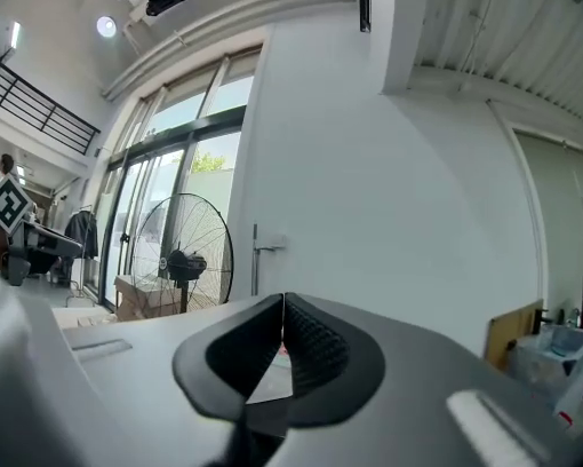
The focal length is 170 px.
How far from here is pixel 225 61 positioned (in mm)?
1983

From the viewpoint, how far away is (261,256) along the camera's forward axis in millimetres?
1053

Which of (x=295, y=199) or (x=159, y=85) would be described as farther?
(x=159, y=85)

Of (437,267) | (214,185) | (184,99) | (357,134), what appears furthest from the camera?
(184,99)

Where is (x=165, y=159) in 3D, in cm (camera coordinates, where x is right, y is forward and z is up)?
(-174.8, 190.0, 97.6)

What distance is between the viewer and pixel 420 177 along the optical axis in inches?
35.63

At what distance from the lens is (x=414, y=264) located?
85.8 cm

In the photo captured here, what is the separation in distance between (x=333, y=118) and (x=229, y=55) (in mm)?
2911

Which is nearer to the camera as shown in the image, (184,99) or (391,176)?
(391,176)

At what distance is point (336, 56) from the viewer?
1159mm

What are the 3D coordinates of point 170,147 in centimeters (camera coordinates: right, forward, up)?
(-168.5, 189.8, 116.3)

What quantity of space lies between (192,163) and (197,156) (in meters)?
0.10

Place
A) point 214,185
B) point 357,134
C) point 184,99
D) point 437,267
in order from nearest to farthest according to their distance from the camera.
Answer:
1. point 437,267
2. point 357,134
3. point 214,185
4. point 184,99

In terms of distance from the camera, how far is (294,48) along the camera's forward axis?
1.30 m

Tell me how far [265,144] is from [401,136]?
3.195 feet

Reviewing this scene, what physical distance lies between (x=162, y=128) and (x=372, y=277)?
3295mm

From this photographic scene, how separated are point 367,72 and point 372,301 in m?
1.78

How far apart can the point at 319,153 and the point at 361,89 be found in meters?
0.72

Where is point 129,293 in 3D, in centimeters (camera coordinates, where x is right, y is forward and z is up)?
(-121.2, 99.7, -50.3)

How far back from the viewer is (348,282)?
927 millimetres

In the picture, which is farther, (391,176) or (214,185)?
(214,185)

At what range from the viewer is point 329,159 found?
3.420 ft

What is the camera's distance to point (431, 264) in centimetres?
83.5
